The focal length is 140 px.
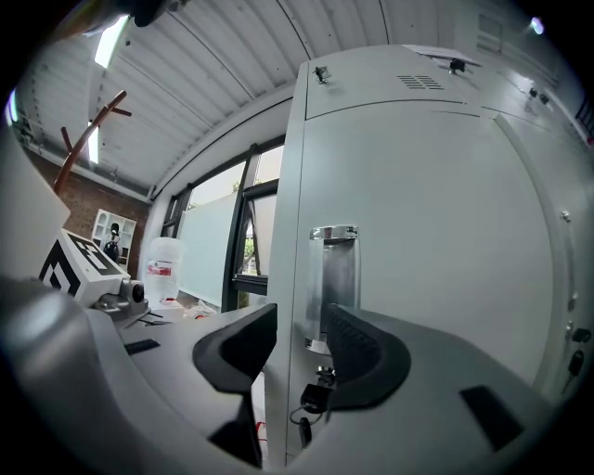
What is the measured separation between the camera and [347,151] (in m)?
0.133

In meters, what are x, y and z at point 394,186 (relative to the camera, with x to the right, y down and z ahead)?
(0.083, -0.042, 0.105)

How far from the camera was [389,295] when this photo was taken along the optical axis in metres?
0.088

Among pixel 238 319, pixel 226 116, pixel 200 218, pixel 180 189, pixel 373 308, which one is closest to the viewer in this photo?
pixel 238 319

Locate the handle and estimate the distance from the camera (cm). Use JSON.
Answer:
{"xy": [333, 274], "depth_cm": 12.1}

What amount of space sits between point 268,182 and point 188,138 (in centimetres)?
172.0

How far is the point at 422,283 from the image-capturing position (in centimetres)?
7.9

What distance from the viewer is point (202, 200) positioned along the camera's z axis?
6.081 ft

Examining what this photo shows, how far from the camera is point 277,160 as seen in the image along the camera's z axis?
137.8cm

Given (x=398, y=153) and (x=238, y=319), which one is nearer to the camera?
(x=238, y=319)

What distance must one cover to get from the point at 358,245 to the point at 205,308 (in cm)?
138.4

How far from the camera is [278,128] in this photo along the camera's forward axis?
1303mm

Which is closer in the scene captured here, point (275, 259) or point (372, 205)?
point (372, 205)

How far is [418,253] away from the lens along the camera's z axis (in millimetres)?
86

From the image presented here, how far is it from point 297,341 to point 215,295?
4.808ft

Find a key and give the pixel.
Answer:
[314, 401]

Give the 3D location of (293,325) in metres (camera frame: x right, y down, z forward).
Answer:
(-0.005, 0.079, 0.111)

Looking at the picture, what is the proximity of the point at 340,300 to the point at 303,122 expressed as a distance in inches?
9.37

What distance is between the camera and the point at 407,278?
3.34 inches
